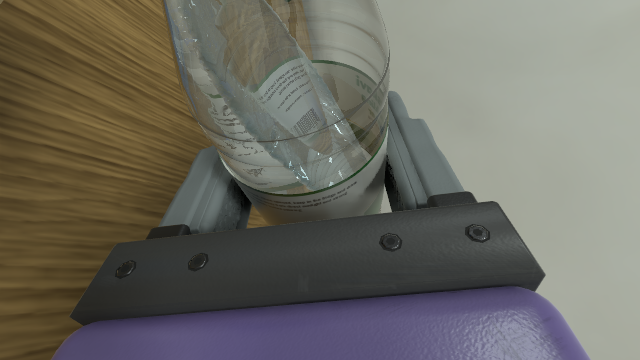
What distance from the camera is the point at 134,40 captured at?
208 mm

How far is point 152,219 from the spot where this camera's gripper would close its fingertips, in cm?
11.3

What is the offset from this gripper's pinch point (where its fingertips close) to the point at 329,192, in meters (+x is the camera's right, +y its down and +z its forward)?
(0.006, 0.031, -0.061)

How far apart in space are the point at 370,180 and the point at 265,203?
0.122 feet

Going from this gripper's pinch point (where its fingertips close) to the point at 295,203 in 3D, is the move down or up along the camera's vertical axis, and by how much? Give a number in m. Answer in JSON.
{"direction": "down", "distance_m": 0.035}

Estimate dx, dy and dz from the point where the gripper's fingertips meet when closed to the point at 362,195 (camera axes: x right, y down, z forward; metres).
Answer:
(0.018, 0.033, -0.048)

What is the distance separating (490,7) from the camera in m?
0.49

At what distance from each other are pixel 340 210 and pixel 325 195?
0.01 meters

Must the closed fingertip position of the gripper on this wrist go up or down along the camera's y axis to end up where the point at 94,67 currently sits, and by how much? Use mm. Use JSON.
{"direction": "up", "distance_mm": 41}

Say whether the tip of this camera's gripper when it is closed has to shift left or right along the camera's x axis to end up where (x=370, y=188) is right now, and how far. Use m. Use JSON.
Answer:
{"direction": "right", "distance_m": 0.022}

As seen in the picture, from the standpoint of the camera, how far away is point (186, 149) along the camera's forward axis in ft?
0.71

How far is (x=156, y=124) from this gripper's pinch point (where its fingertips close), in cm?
12.1

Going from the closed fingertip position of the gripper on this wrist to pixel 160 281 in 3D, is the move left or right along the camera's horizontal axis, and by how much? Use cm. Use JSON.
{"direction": "left", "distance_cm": 3.2}

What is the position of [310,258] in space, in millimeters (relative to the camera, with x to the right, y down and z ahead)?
(-2, 17, 62)

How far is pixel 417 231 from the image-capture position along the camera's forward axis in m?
0.06

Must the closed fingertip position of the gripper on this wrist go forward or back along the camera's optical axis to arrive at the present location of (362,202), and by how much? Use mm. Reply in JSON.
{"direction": "back", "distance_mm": 43}

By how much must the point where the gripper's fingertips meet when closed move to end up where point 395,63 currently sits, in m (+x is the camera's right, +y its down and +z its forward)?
(0.148, -0.196, 0.405)

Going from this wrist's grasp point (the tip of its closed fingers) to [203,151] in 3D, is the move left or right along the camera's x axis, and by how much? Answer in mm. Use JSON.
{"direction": "left", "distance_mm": 45}

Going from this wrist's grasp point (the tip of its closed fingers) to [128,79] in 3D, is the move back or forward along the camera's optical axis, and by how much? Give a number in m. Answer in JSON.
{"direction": "forward", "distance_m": 0.042}
